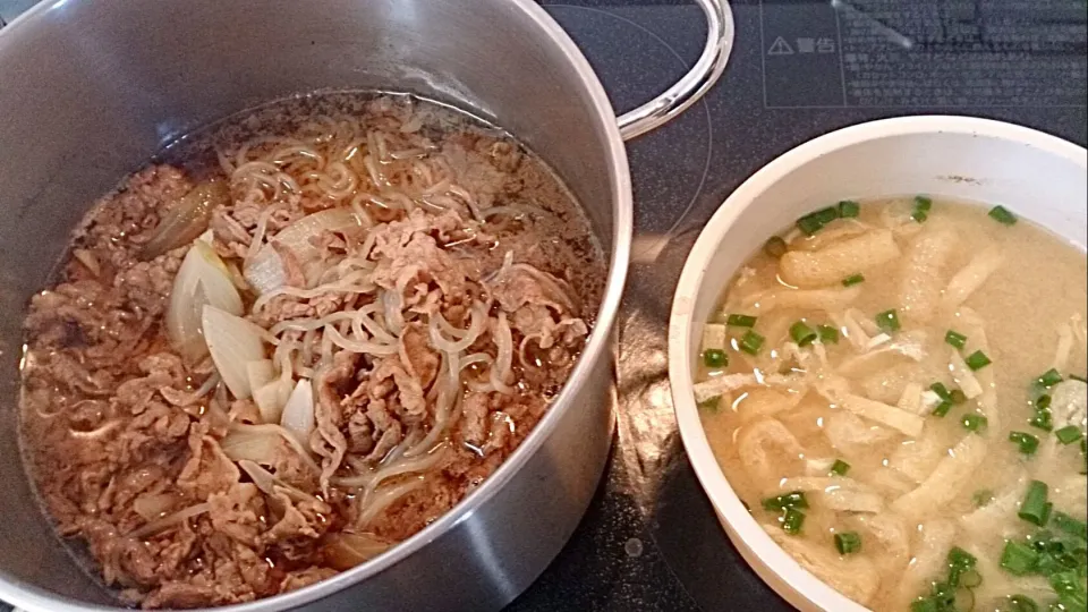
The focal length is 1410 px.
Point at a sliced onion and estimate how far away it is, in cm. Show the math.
Pixel: (298, 246)
Opposite edges: (248, 281), (350, 209)
Apparent size = √((350 − 248)² + (281 − 209)²) = 125 px
Real size ≈ 4.5 cm
Distance = focal length × real size ÷ apparent size = 1410 × 4.5 ÷ 125 = 50.8 cm
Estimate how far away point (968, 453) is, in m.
0.48
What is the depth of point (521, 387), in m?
0.48
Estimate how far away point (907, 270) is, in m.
0.51
